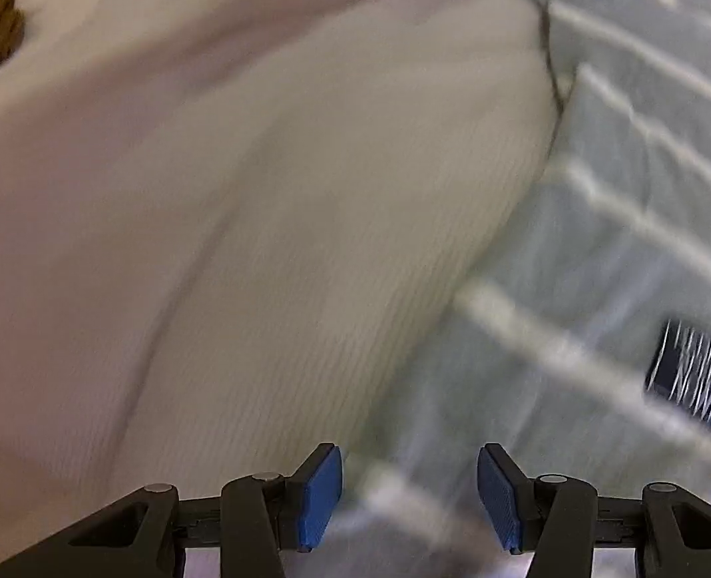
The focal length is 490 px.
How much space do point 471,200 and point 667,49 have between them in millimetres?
215

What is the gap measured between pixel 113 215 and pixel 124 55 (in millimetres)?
137

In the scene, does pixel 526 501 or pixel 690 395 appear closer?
pixel 526 501

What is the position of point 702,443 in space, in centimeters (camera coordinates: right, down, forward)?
(15.4, 6.6, 17.9)

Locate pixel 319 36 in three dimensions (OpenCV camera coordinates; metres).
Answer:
(-0.026, -0.165, 0.299)

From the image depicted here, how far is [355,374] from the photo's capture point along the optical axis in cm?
20.9

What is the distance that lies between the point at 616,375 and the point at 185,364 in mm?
192

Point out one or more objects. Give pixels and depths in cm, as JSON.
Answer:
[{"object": "shirt", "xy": [710, 212], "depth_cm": 22.8}]

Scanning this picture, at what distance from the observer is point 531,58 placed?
0.917 feet

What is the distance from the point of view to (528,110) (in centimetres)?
26.2

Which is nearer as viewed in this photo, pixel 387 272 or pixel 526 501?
pixel 526 501

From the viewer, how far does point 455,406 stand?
197mm

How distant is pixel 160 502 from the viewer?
83 millimetres

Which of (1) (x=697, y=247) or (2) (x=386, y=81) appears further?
(2) (x=386, y=81)

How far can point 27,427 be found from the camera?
21.4cm

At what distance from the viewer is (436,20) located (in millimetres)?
298

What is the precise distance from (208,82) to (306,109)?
0.073 metres

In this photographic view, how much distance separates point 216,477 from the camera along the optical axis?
19.6 cm
